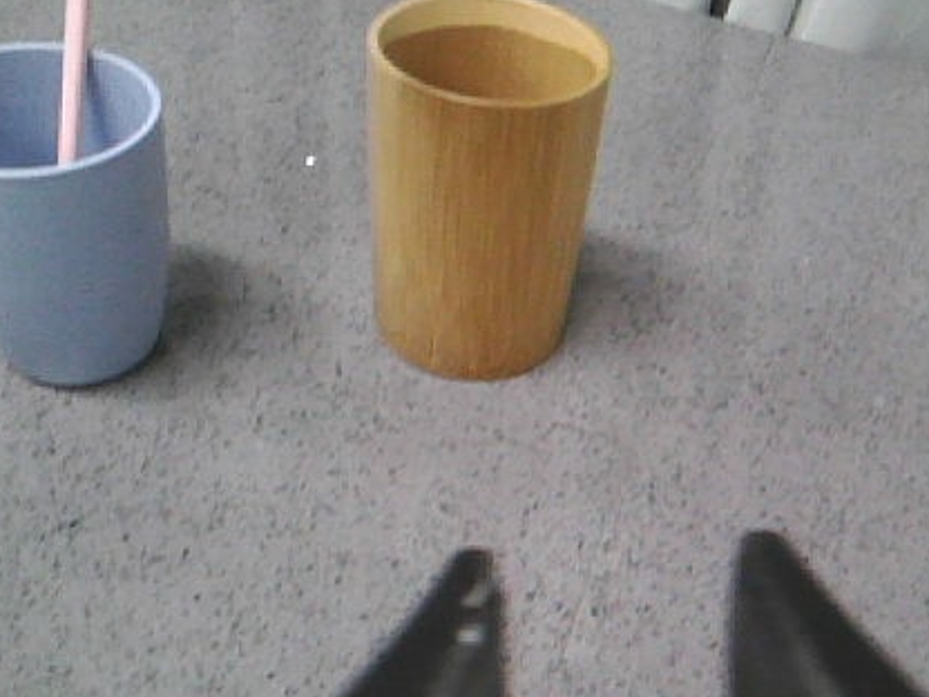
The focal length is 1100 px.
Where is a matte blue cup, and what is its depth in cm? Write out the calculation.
Pixel: (52, 249)
Endpoints: (30, 43), (46, 382)
Span in pixels = sqrt((46 - 30)^2 + (382 - 43)^2) = 339 px
Actual span: about 11.7 cm
Distance from the camera = focal length * actual span / span in pixels = 1100 * 11.7 / 339 = 38.0 cm
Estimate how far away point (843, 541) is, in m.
0.404
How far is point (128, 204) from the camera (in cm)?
35.6
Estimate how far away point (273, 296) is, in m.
0.452
